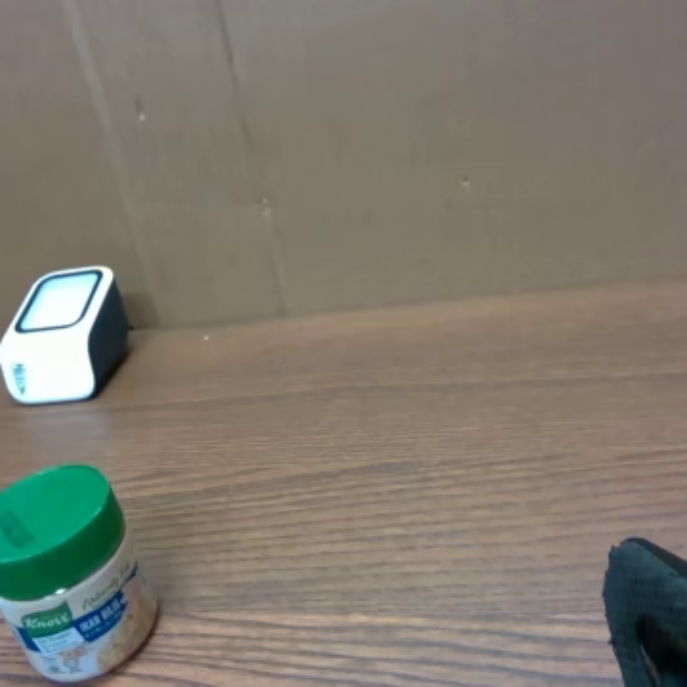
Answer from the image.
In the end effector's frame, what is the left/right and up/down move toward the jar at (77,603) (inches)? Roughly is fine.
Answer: left by 4 and down by 6
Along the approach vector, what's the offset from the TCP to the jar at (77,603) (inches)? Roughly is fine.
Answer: 5
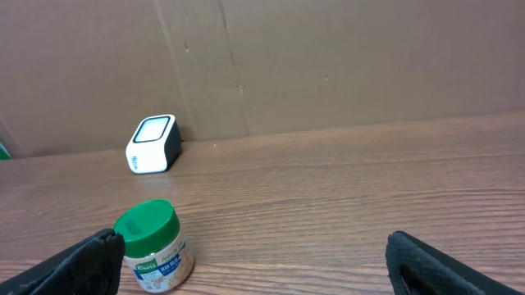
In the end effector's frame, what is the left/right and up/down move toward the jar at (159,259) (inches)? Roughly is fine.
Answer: left by 4 and down by 6
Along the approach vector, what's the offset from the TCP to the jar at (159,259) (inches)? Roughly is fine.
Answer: 5
